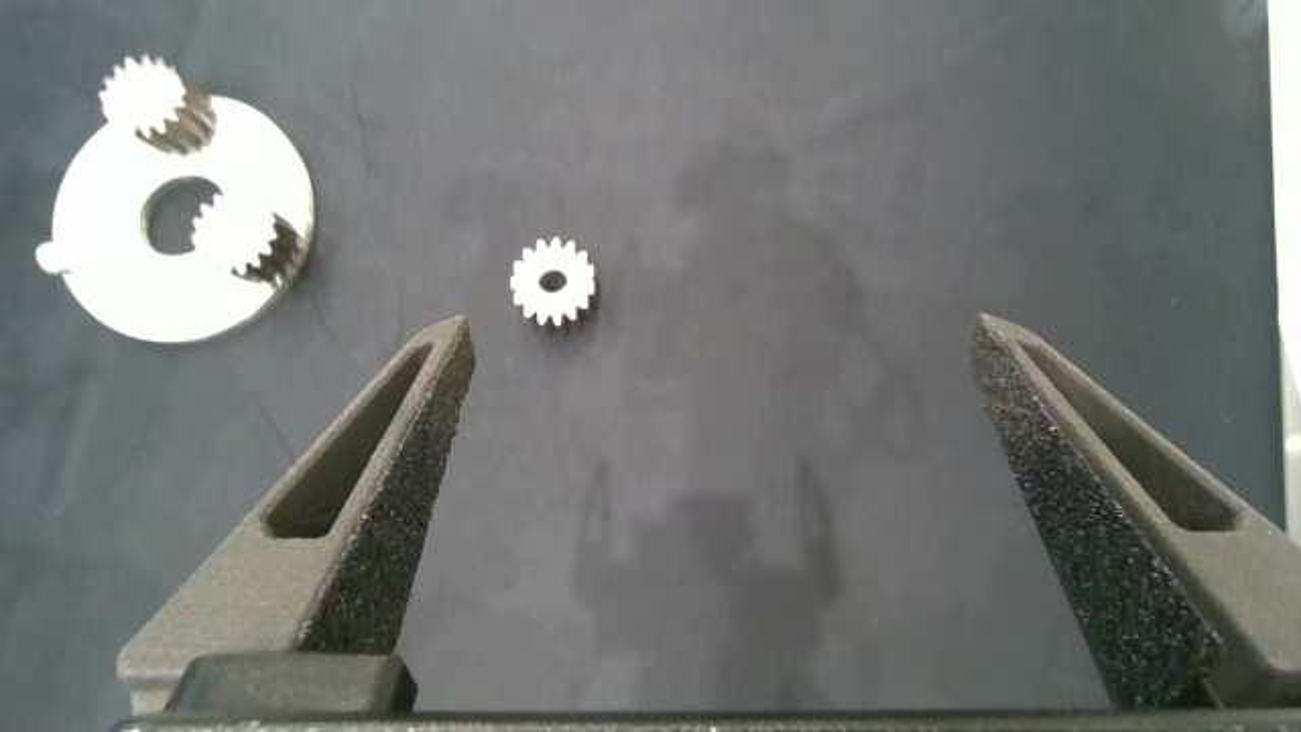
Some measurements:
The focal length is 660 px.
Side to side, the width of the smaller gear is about 4.2 cm.
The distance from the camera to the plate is 35.2 cm.
